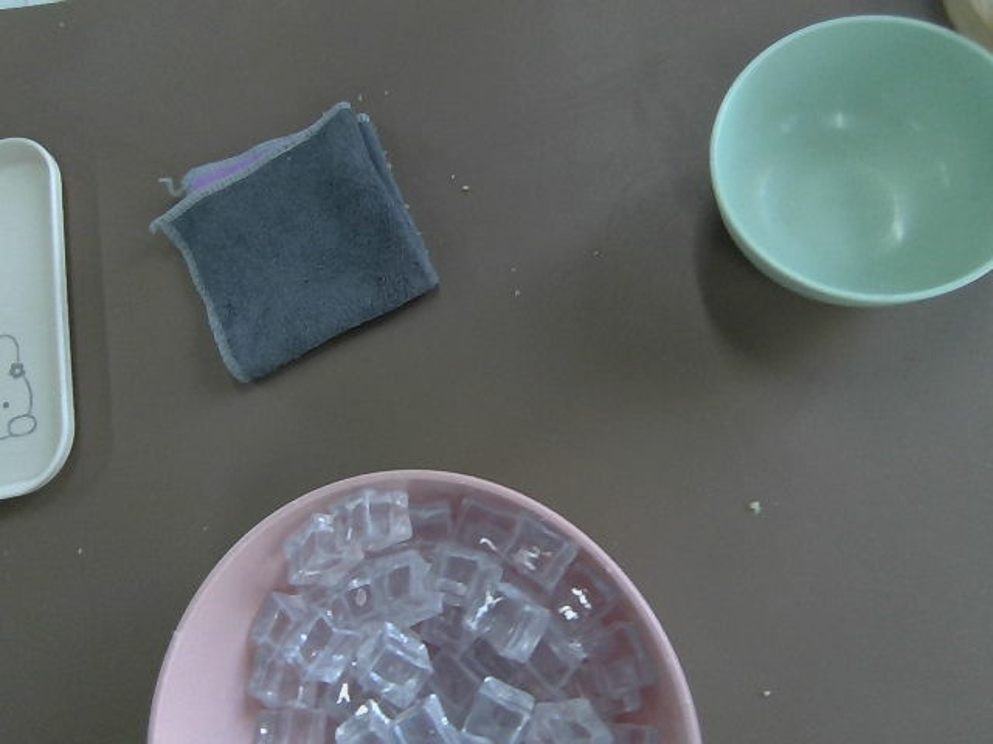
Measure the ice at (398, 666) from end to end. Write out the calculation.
Actual span ≈ 2.9 cm
Opposite edges: (362, 645), (423, 682)
Span in the image = √((423 - 362)² + (682 - 645)²) = 71 px
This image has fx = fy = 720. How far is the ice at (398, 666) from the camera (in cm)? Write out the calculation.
Depth = focal length × actual span / span in the image = 720 × 2.9 / 71 = 29.4 cm
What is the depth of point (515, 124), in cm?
39.8
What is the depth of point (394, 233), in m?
0.378
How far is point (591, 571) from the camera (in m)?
0.264
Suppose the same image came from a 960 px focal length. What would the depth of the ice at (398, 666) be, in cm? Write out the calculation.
Depth = focal length × actual span / span in the image = 960 × 2.9 / 71 = 39.2 cm
